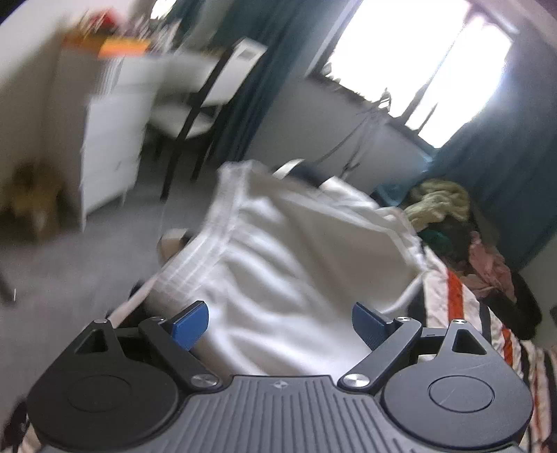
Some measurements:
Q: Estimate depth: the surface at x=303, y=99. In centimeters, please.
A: It's roughly 167.1 centimeters from the lens.
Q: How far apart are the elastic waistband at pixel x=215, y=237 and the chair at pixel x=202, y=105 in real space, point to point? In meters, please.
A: Around 1.008 meters.
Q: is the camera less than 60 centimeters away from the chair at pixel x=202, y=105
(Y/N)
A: N
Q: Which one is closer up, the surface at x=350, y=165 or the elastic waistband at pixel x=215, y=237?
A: The elastic waistband at pixel x=215, y=237, I think.
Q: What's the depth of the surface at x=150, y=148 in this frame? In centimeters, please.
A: I'd say 168.7 centimeters.
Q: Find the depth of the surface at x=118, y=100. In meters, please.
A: The surface at x=118, y=100 sits about 0.740 meters away.
